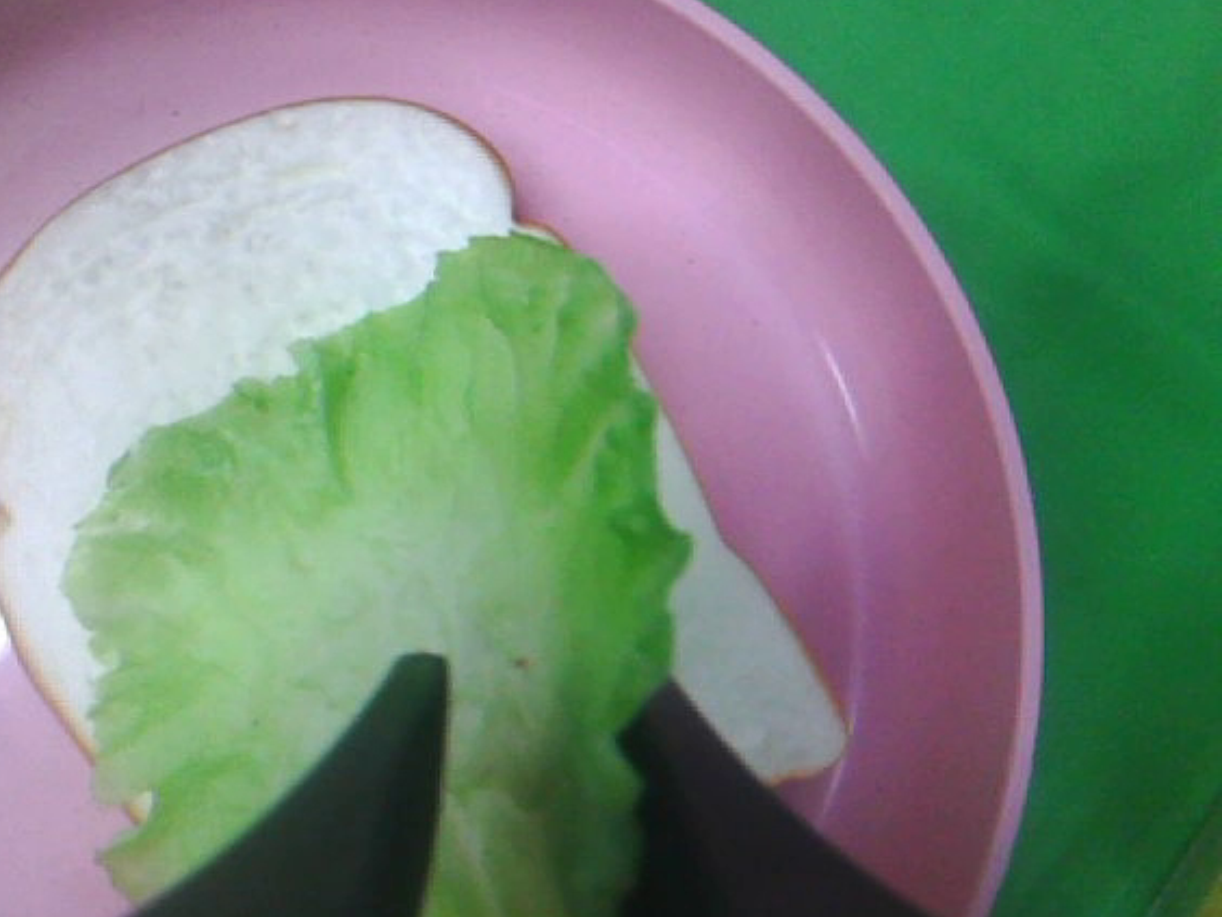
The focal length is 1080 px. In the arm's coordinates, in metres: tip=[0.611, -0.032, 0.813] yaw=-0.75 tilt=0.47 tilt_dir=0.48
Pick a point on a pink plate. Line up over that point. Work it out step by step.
Pink plate: at (815, 356)
Going straight down, the gripper lands at: (530, 733)
Gap right in the image ≈ 0.058 m
Gap up in the image ≈ 0.052 m
Image right, in the arm's axes = (cos(yaw), sin(yaw)) = (cos(-0.75), sin(-0.75)) = (0.732, -0.682)
Image up, in the arm's axes = (-sin(yaw), cos(yaw)) = (0.682, 0.732)
Move = gap right * image right + gap up * image up = 0.058 * (0.732, -0.682) + 0.052 * (0.682, 0.732) = (0.078, -0.001) m
Target = tip + move = (0.611, -0.032) + (0.078, -0.001) = (0.689, -0.033) m
Distance to move = sqrt(0.078^2 + (-0.001)^2) = 0.078 m
Lined up before moving (within 0.02 m)? 0.078 >= 0.02, so no
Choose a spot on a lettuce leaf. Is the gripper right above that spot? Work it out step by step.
Lettuce leaf: at (434, 491)
Going straight down, the gripper lands at: (530, 733)
Gap right in the image ≈ -0.011 m
Gap up in the image ≈ 0.027 m
Image right, in the arm's axes = (cos(yaw), sin(yaw)) = (cos(-0.75), sin(-0.75)) = (0.732, -0.682)
Image up, in the arm's axes = (-sin(yaw), cos(yaw)) = (0.682, 0.732)
Move = gap right * image right + gap up * image up = -0.011 * (0.732, -0.682) + 0.027 * (0.682, 0.732) = (0.010, 0.027) m
Target = tip + move = (0.611, -0.032) + (0.010, 0.027) = (0.621, -0.005) m
Distance to move = sqrt(0.010^2 + 0.027^2) = 0.029 m
Lined up (within 0.02 m)? 0.029 >= 0.02, so no
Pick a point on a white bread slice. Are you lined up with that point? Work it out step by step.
White bread slice: at (300, 220)
Going straight down, the gripper lands at: (530, 733)
Gap right in the image ≈ -0.027 m
Gap up in the image ≈ 0.070 m
Image right, in the arm's axes = (cos(yaw), sin(yaw)) = (cos(-0.75), sin(-0.75)) = (0.732, -0.682)
Image up, in the arm's axes = (-sin(yaw), cos(yaw)) = (0.682, 0.732)
Move = gap right * image right + gap up * image up = -0.027 * (0.732, -0.682) + 0.070 * (0.682, 0.732) = (0.028, 0.070) m
Target = tip + move = (0.611, -0.032) + (0.028, 0.070) = (0.639, 0.038) m
Distance to move = sqrt(0.028^2 + 0.070^2) = 0.075 m
Lined up (within 0.02 m)? 0.075 >= 0.02, so no
